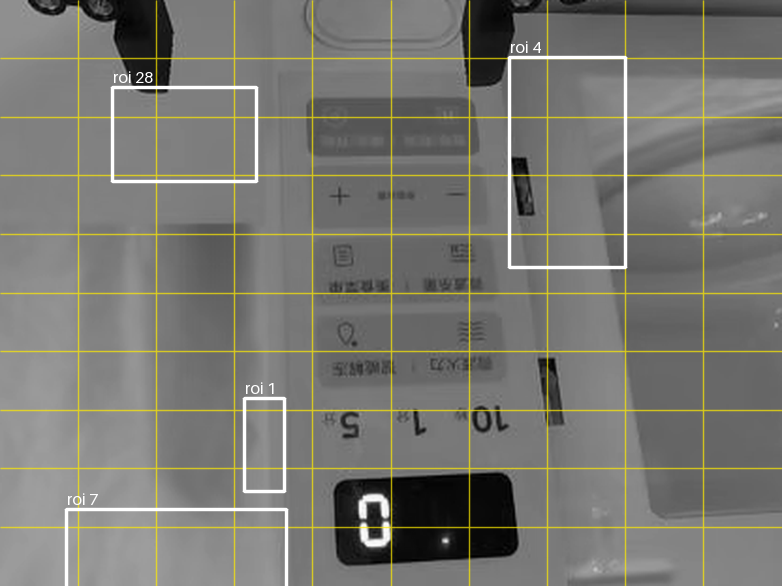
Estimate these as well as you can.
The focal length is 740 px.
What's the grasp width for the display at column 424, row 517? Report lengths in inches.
0.9 inches.
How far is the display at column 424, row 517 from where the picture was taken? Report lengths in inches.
8.4 inches.
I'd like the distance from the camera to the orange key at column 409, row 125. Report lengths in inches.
10.0 inches.
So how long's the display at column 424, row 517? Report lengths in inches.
2.1 inches.
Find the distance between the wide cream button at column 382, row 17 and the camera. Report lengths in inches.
10.6 inches.
